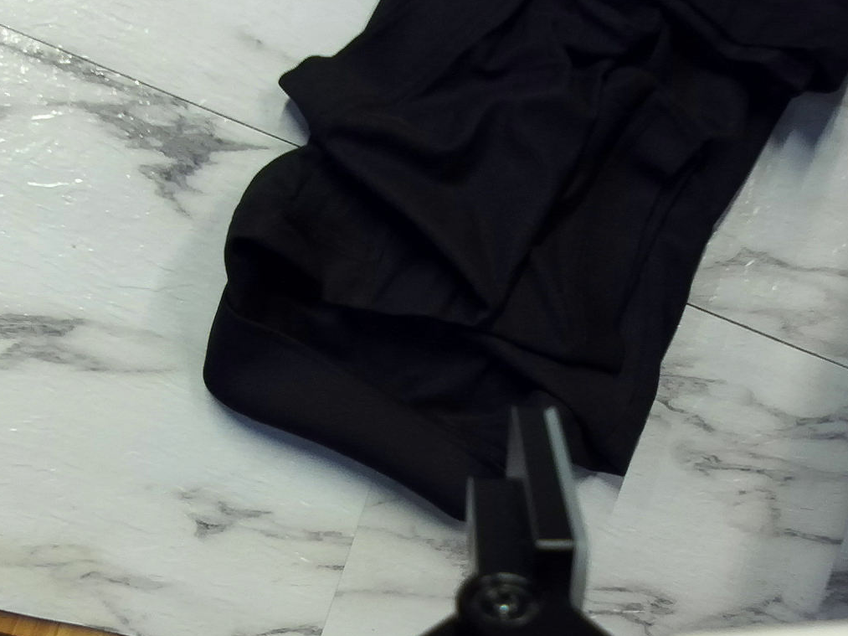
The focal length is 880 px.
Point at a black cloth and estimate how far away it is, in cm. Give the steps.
Pixel: (544, 108)
Opposite edges: (326, 57), (696, 263)
Span in pixels = √((696 - 326)² + (263 - 57)²) = 423 px
Real span ≈ 23.0 cm
Distance = focal length · real span / span in pixels = 880 · 23.0 / 423 = 47.8 cm
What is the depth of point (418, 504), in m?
0.49
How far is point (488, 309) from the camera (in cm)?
45.4
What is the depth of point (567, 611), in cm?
10.1
